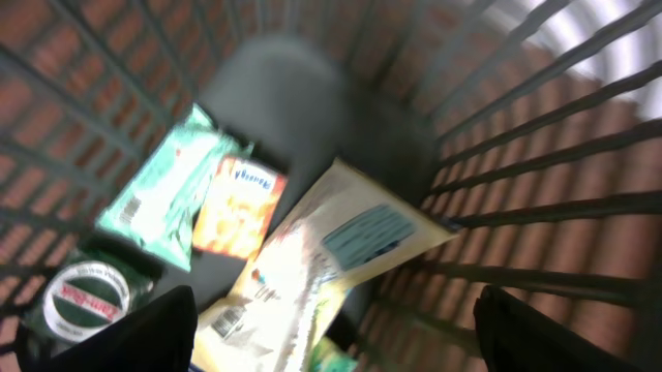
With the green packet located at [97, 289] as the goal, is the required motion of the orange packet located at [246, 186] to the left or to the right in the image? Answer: left
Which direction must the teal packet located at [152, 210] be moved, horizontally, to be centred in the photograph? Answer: right
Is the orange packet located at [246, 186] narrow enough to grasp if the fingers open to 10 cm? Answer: yes
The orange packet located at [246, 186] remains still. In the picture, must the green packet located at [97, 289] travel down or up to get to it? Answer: up
